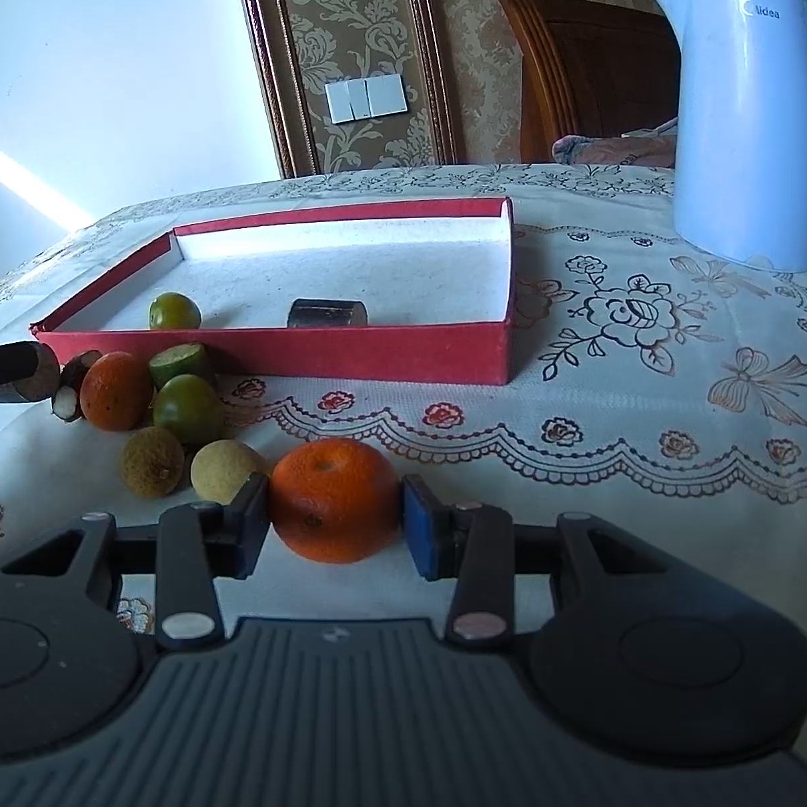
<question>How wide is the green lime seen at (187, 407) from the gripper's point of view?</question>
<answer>1.4 in</answer>
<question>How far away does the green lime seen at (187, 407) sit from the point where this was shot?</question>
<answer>8.6 in</answer>
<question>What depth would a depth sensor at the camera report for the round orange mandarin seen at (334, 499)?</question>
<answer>5.0 in</answer>
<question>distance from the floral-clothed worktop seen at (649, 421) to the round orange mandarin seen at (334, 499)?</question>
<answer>5.8 in</answer>
